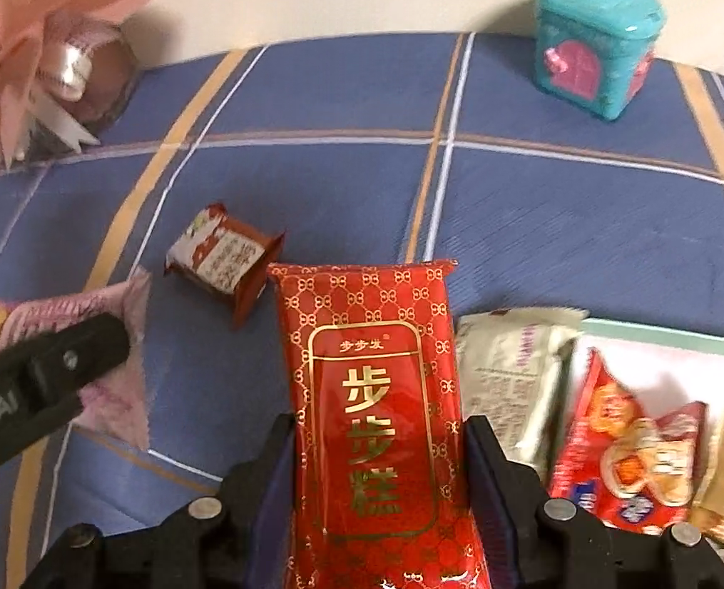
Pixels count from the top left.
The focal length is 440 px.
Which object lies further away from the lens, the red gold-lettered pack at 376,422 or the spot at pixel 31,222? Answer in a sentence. The spot at pixel 31,222 is further.
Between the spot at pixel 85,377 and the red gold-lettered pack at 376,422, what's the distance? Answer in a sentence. I get 8.5 cm.
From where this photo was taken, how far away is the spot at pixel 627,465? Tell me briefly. Close to 12.7 cm.
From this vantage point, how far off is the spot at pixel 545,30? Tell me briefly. Estimated at 24.0 cm.
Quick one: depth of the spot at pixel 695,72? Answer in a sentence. It's roughly 27.7 cm from the lens.
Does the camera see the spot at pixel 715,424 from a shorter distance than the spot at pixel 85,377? no
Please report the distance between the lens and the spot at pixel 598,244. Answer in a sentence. The depth is 21.8 cm.
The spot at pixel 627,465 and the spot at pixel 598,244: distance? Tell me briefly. Close to 13.2 cm.
